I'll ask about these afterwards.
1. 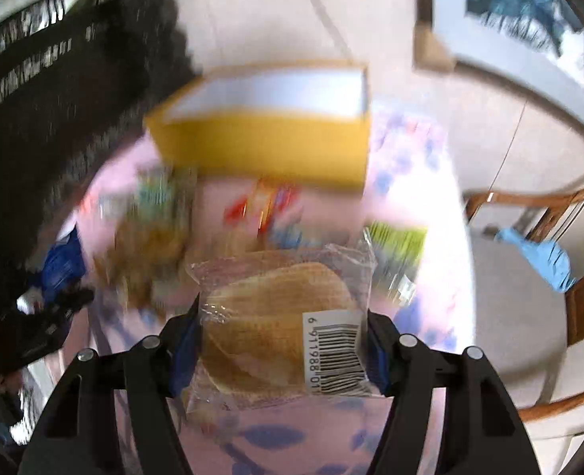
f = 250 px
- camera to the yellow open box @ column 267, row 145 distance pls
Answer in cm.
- ~28.5 cm
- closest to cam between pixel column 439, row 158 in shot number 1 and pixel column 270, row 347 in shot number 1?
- pixel column 270, row 347 in shot number 1
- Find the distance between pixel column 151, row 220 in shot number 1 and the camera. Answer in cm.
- ~32.6 cm
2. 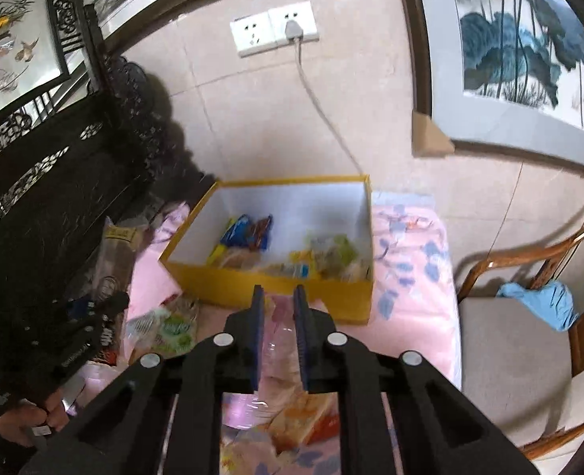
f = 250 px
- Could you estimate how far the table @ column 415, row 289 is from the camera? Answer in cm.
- ~37.2 cm
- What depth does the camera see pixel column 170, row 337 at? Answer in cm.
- ~36.3 cm
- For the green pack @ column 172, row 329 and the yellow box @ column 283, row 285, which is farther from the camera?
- the green pack
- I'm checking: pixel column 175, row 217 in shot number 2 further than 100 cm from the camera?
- no
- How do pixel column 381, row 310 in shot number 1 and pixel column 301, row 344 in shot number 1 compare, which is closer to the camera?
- pixel column 301, row 344 in shot number 1
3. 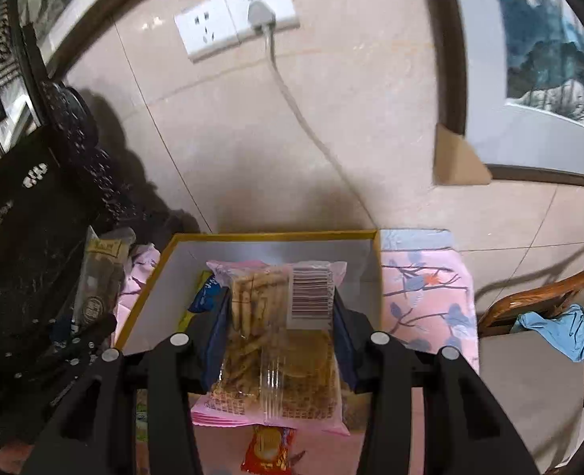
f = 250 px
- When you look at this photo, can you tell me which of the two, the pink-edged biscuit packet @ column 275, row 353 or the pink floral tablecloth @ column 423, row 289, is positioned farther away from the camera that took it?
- the pink floral tablecloth
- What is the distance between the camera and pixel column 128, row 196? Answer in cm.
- ~41.2 cm
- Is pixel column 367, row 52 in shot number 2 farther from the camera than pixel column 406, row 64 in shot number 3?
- yes
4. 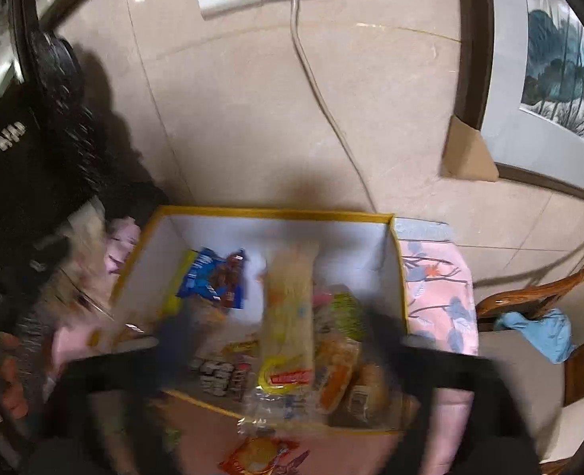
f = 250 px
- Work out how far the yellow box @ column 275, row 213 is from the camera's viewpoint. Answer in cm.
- ~30.1 cm
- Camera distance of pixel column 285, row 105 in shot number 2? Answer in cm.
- ~47.5 cm
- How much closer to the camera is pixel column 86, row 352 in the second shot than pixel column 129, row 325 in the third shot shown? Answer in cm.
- 16.4 cm
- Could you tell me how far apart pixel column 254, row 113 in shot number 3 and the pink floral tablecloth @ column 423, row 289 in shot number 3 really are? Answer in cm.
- ~37.9 cm
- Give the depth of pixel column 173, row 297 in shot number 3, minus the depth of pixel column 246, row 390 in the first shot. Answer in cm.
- 27.8 cm
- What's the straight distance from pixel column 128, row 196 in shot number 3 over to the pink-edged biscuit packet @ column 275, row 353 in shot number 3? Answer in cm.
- ~46.6 cm
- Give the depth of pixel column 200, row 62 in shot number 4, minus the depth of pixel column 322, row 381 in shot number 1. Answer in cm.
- 18.2 cm
